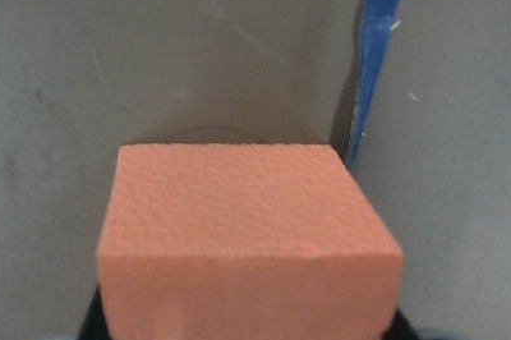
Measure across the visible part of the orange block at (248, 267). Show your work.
Real span ≈ 5.7 cm
Opposite edges: (99, 267), (401, 267)
Span in the image = 401 - 99 = 302 px
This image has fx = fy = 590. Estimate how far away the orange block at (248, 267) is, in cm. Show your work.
Distance from the camera = focal length × real span / span in the image = 590 × 5.7 / 302 = 11.1 cm
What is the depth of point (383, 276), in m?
0.112
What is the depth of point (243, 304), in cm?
11.1
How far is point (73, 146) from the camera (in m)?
0.166
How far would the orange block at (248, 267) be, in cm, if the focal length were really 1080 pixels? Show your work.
Distance from the camera = focal length × real span / span in the image = 1080 × 5.7 / 302 = 20.4 cm
